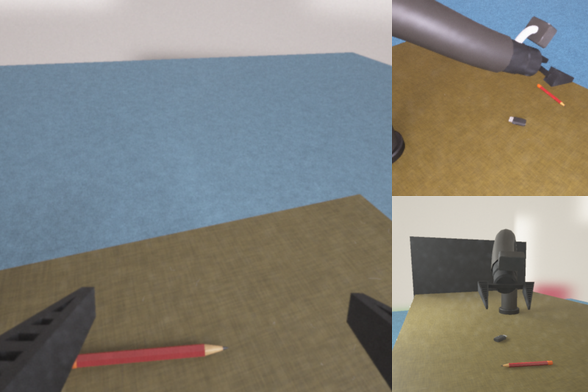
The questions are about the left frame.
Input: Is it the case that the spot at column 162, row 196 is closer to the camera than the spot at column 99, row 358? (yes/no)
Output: no
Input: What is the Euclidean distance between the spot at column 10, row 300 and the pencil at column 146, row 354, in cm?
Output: ~12 centimetres
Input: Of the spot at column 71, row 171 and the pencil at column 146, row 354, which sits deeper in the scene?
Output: the spot at column 71, row 171
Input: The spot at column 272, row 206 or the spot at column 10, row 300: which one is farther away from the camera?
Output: the spot at column 272, row 206
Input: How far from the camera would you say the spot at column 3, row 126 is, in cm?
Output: ~237 centimetres
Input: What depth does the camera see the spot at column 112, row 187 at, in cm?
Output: ~180 centimetres
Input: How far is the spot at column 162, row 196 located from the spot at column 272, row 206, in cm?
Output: ~68 centimetres
